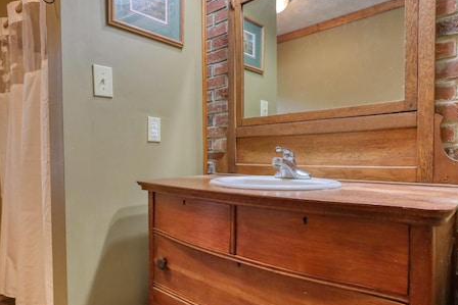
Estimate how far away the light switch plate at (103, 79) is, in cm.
125.3
